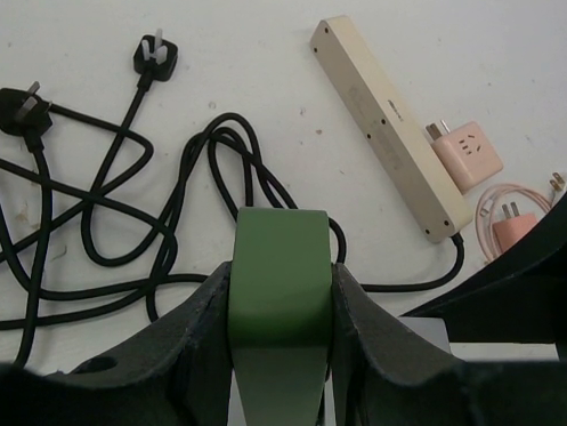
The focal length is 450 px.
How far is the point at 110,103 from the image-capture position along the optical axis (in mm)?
400

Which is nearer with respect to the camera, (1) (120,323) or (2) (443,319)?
(2) (443,319)

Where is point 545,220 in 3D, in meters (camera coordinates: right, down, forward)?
(0.106, 0.003, 0.172)

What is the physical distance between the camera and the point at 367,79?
1.392ft

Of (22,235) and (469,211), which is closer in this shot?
(22,235)

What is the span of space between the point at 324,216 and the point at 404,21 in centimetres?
46.9

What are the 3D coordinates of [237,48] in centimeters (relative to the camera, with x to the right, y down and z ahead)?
(-4.6, -16.8, 45.1)

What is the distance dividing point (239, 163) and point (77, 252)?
153 mm

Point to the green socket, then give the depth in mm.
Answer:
(281, 259), 130 mm

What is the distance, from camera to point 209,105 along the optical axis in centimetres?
42.5

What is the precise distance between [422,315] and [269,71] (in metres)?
0.323

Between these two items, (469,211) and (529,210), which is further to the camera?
(529,210)

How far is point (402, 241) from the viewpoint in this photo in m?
0.435

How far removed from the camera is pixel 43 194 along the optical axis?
340 millimetres

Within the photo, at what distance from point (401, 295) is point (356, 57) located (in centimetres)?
23.4

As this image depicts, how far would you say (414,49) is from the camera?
0.514 m

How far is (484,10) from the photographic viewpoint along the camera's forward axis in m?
0.569

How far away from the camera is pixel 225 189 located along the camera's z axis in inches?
15.60
